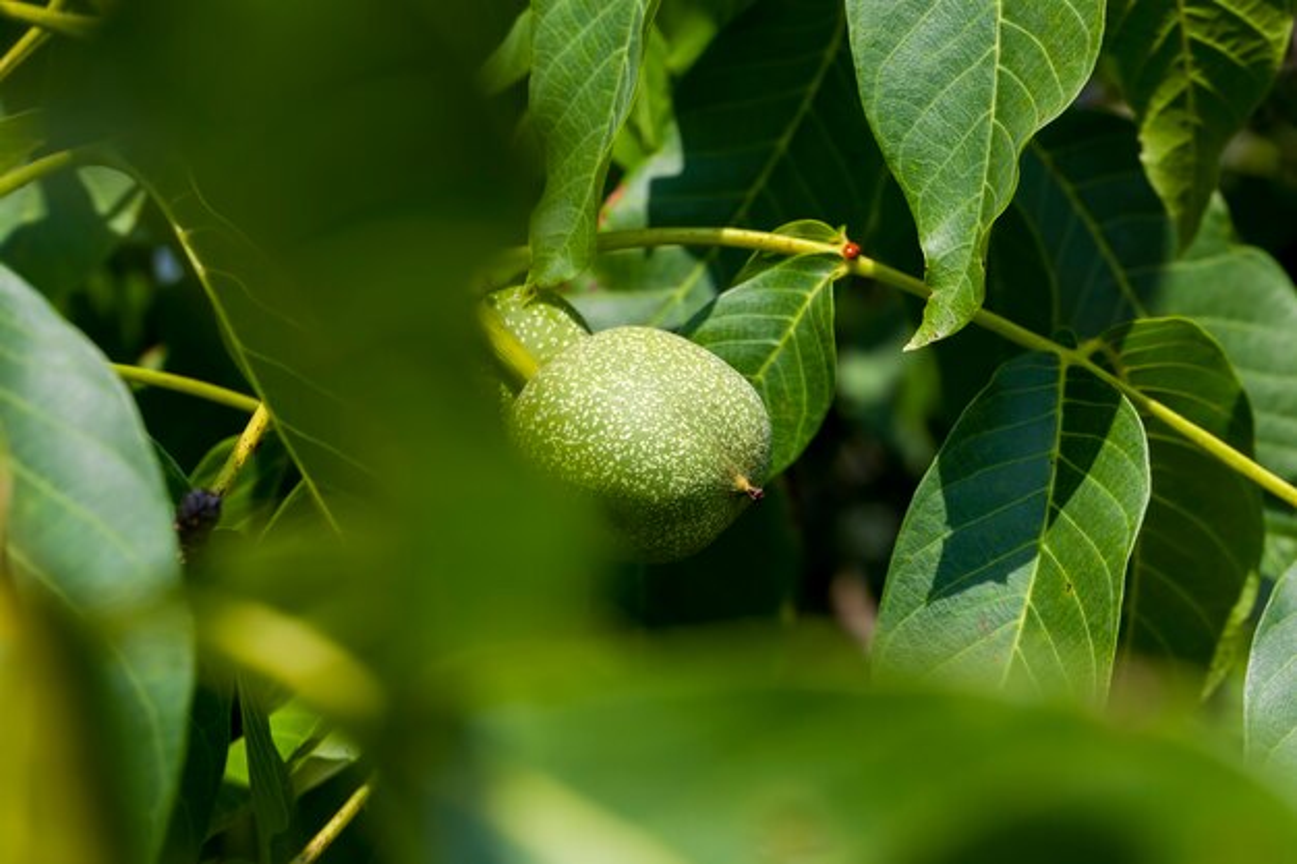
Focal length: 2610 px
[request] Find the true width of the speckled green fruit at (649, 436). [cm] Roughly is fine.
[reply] 5 cm.
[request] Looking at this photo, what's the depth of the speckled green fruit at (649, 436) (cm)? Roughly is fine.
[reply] 47 cm.
